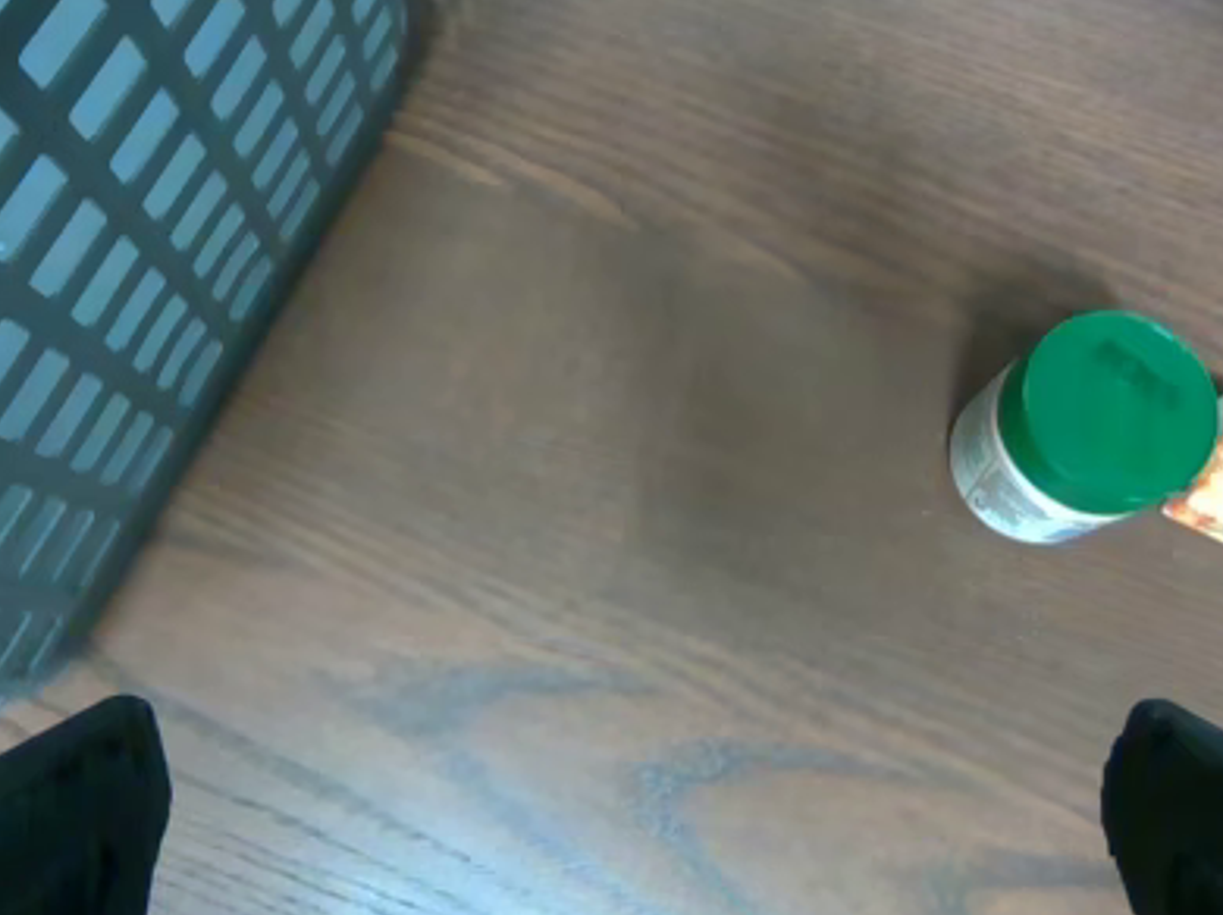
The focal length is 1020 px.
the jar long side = 9.4 centimetres
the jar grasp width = 6.3 centimetres
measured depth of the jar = 33.1 centimetres
